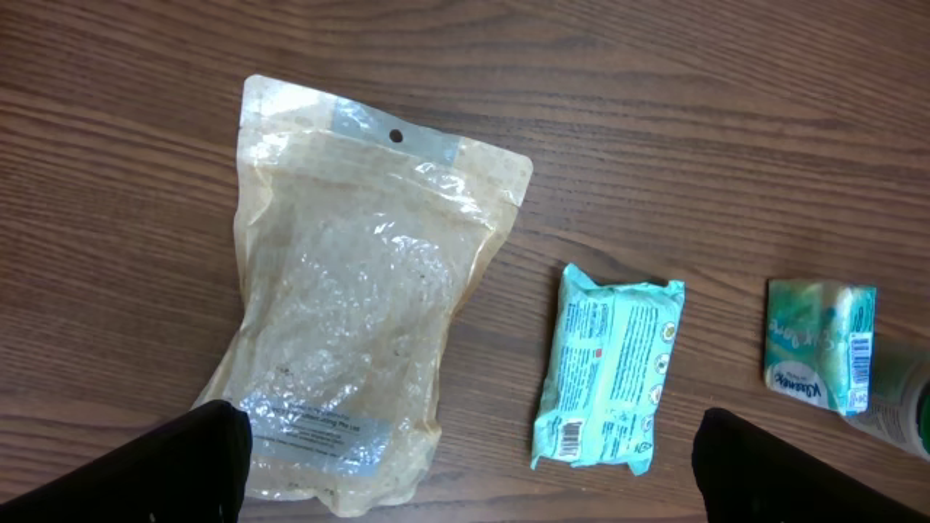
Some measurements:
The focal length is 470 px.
(1) Left/right offset of the teal wipes pack located at <618, 318> with respect to the end effector? [millimeters]
Solution: right: 89mm
(2) How much farther forward along the gripper's pointing direction is the teal wipes pack located at <618, 318> than the fingertips? [millimeters]
Solution: 162mm
